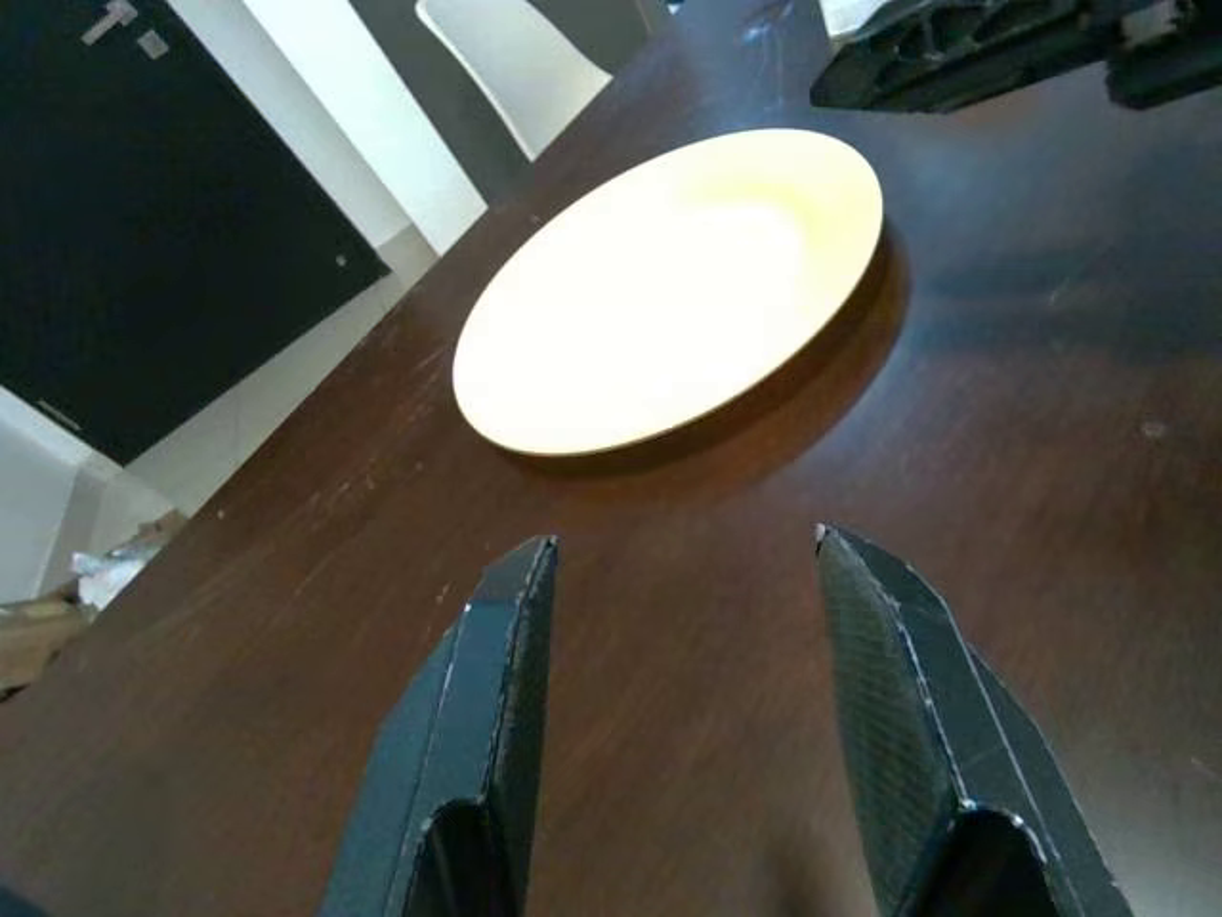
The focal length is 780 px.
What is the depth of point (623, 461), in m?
0.31
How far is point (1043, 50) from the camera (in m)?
0.19
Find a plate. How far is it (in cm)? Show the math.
Position in the image: (669, 287)
Edge pixels: (466, 420), (867, 165)
Size in pixels = √((867 − 466)² + (420 − 165)²) = 475 px
Physical size ≈ 20.8 cm
Depth = focal length × physical size ÷ size in pixels = 780 × 20.8 ÷ 475 = 34.2 cm
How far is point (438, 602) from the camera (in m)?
0.31
